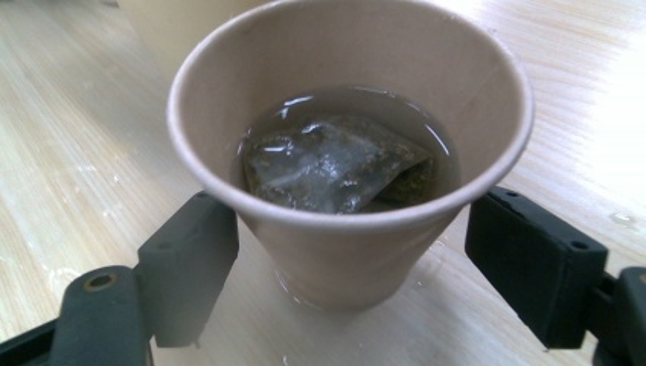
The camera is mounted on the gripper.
What is the direct line distance between the surface at (x=620, y=17) and the surface at (x=69, y=269), in m? Digits only.
Answer:
0.352
In this photo, does the surface at (x=630, y=243) lie less than 0.21m from the point the shot was taken from? (yes/no)
Answer:
Yes.
what depth is the surface at (x=147, y=203) at
Give it in m. Digits only.
Answer:
0.154
